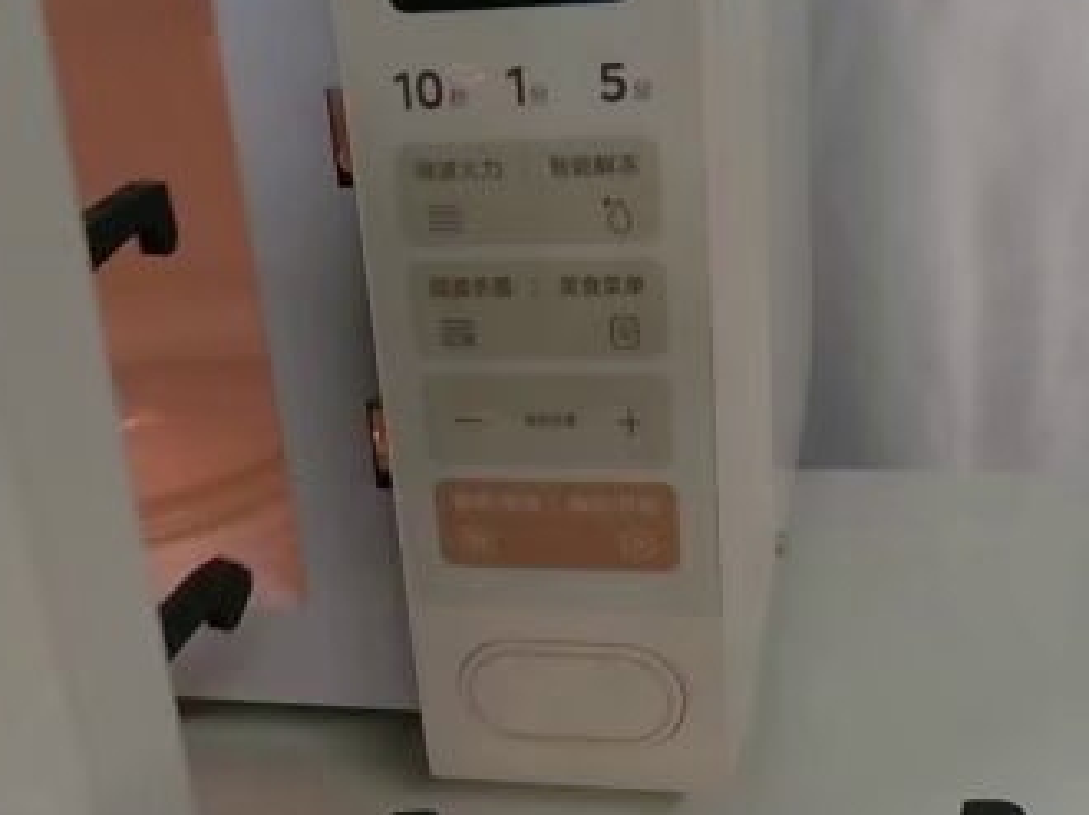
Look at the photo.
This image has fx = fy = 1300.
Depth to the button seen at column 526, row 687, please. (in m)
0.325

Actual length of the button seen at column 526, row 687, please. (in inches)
2.2

